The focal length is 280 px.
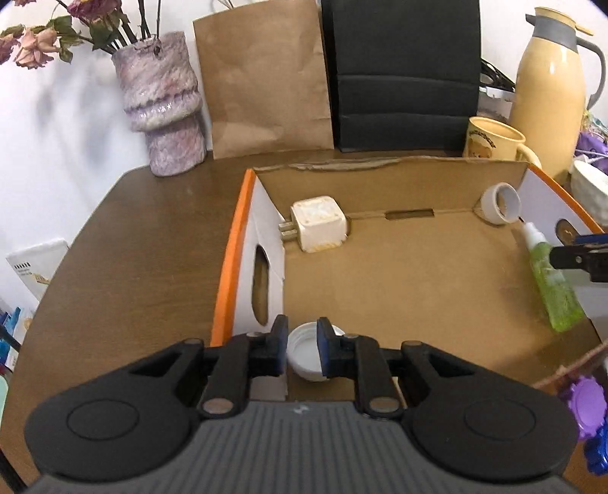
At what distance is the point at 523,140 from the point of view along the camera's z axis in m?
0.29

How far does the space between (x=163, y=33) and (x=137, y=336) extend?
491 millimetres

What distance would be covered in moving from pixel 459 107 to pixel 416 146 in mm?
108

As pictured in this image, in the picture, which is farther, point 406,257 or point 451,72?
point 451,72

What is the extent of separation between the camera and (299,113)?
41.2cm

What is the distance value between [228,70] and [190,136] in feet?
0.41

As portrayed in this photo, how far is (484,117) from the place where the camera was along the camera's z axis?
0.39 meters

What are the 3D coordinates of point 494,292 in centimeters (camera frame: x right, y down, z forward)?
(17.1, 3.5, 20.9)

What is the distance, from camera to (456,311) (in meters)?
0.20

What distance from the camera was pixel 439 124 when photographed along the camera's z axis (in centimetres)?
39.9

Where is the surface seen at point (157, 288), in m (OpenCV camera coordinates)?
(-0.142, 0.034, 0.251)

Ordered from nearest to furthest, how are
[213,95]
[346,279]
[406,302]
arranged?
[406,302] < [346,279] < [213,95]

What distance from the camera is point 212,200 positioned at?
35.7 cm

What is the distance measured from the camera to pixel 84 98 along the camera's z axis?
0.39 meters

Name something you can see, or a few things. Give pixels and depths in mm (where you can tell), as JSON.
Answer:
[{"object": "purple vase", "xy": [163, 106], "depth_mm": 346}, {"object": "cardboard box", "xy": [228, 266], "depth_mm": 160}, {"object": "brown paper bag", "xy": [266, 76], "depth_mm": 379}, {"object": "white bottle cap", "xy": [306, 359]}, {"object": "white plug cube", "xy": [319, 224], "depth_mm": 245}]

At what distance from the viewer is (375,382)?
69mm

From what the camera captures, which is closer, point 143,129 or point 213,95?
point 143,129

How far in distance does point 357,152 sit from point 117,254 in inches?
15.08
